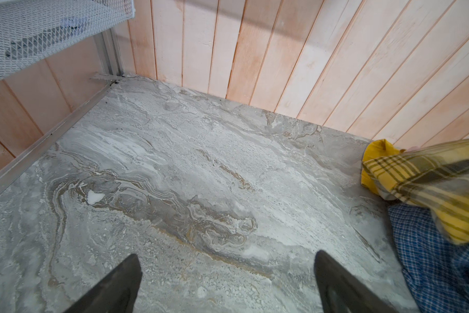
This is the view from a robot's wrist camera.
Can you tell how far the yellow plaid garment at column 432, row 177 is from the camera? Give it in cm.
26.7 cm.

what sideways move puts the gripper in line with the yellow plaid garment at column 432, row 177? Give it in cm.
31.6 cm right.

